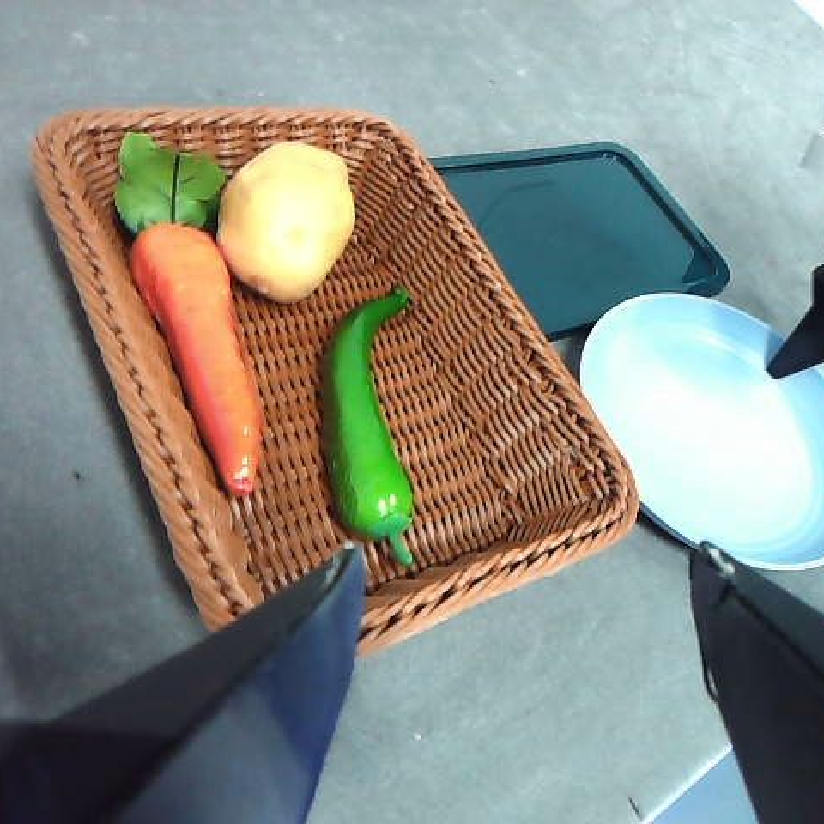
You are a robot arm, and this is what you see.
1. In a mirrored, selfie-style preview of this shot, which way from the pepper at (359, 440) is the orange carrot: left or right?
right
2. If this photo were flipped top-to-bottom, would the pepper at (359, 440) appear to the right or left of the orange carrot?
right
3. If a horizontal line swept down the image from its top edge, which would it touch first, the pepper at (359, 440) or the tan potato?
the tan potato
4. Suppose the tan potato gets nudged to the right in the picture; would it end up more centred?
yes
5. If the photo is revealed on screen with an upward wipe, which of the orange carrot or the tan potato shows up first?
the orange carrot
